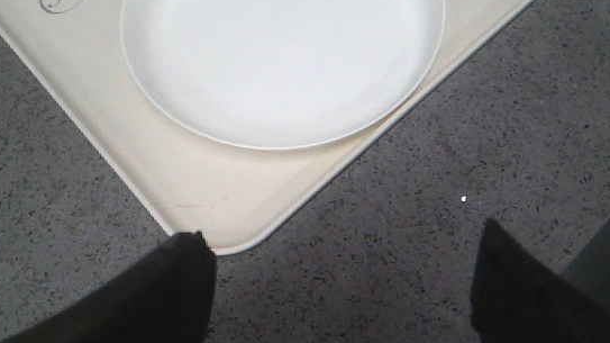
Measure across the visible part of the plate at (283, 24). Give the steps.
True span ≈ 18.3 cm
Opposite edges: (121, 26), (443, 26)
Span in the image = 443 - 121 = 322 px
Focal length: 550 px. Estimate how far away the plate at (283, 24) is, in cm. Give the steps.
Distance = focal length * true span / span in the image = 550 * 18.3 / 322 = 31.3 cm
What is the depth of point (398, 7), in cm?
33.5
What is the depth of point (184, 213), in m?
0.286
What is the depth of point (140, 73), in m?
0.306
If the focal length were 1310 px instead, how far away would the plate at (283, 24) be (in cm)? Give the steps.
Distance = focal length * true span / span in the image = 1310 * 18.3 / 322 = 74.5 cm
